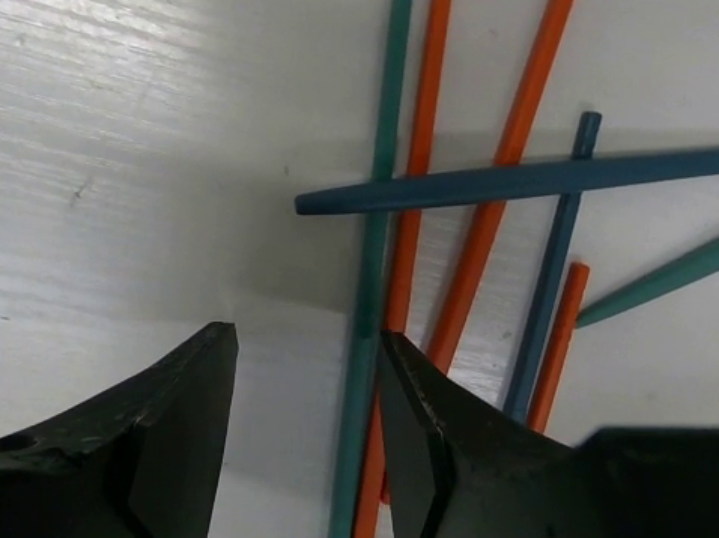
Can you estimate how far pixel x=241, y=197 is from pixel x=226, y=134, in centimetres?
It's about 1.6 cm.
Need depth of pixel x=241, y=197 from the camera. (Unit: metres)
Pixel x=241, y=197 sits about 0.145 m away.
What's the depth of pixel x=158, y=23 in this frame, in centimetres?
Around 12.8 cm.
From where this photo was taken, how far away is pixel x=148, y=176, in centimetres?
Approximately 13.9 cm.
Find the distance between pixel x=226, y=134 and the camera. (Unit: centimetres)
It's about 13.9 cm away.
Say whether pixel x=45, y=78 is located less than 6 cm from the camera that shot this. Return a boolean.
False
